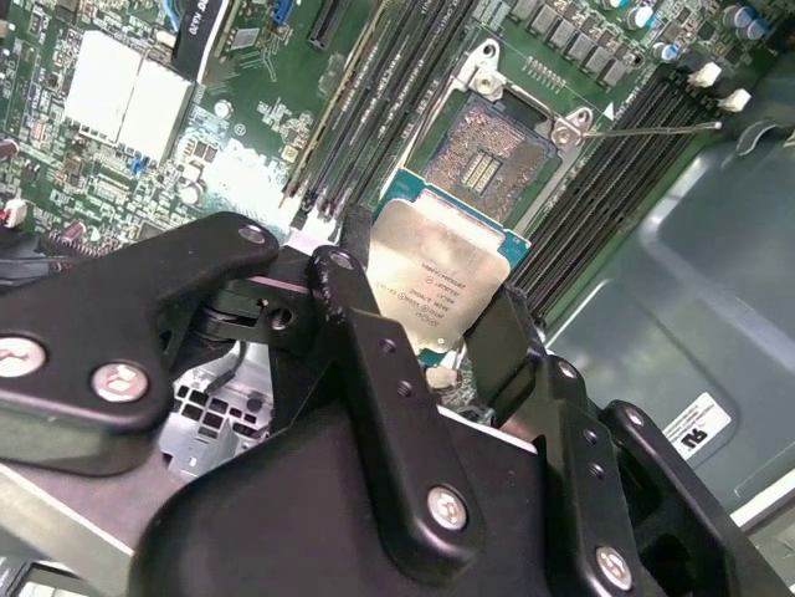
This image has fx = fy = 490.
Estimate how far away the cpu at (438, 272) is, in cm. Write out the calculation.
Physical size ~ 4.2 cm
Opposite edges: (373, 223), (485, 308)
Size in pixels = sqrt((485 - 373)**2 + (308 - 223)**2) = 141 px
Depth = focal length * physical size / size in pixels = 490 * 4.2 / 141 = 14.6 cm
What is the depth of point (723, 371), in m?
0.19
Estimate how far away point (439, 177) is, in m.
0.25
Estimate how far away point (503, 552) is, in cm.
6.9
